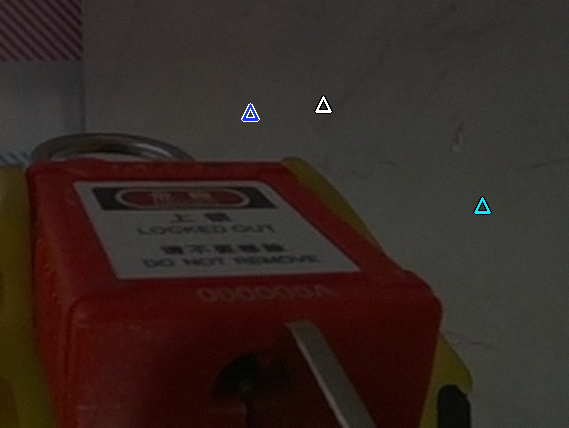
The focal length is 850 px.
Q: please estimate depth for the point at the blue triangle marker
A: 45 cm
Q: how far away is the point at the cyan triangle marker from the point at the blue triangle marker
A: 18 cm
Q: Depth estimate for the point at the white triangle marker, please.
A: 39 cm
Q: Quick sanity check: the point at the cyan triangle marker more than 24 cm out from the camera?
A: yes
